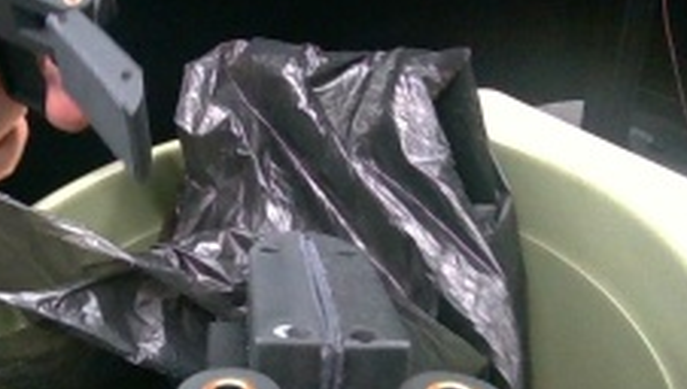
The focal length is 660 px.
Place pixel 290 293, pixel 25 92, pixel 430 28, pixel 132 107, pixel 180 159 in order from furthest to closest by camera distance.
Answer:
1. pixel 430 28
2. pixel 180 159
3. pixel 25 92
4. pixel 132 107
5. pixel 290 293

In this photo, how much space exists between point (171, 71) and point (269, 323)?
1.218 metres

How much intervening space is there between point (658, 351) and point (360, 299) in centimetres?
13.1

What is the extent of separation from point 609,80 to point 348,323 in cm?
166.9

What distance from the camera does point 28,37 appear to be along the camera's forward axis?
173mm

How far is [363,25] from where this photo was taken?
1.376m

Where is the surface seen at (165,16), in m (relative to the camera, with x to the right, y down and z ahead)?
(-0.324, -0.323, 1.183)

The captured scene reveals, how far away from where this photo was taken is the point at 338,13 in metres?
1.341

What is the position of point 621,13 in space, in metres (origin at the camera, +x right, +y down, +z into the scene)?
(0.582, -0.383, 1.549)

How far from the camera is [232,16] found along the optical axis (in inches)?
48.94

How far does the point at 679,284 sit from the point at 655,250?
1.3cm

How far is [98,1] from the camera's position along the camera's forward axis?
6.96 inches

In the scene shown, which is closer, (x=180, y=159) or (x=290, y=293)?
(x=290, y=293)

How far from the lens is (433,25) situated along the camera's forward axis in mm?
1452

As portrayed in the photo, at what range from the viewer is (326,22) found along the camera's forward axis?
1.337 metres

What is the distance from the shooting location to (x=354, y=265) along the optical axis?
112 millimetres

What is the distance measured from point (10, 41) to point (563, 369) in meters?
0.201

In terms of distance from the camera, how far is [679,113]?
5.386 feet

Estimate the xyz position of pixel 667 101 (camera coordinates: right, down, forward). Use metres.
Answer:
(0.720, -0.206, 1.645)

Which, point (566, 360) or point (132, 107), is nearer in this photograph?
point (132, 107)

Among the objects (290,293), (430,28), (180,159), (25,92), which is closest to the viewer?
(290,293)

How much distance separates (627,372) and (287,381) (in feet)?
0.499

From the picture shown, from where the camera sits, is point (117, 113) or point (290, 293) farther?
point (117, 113)
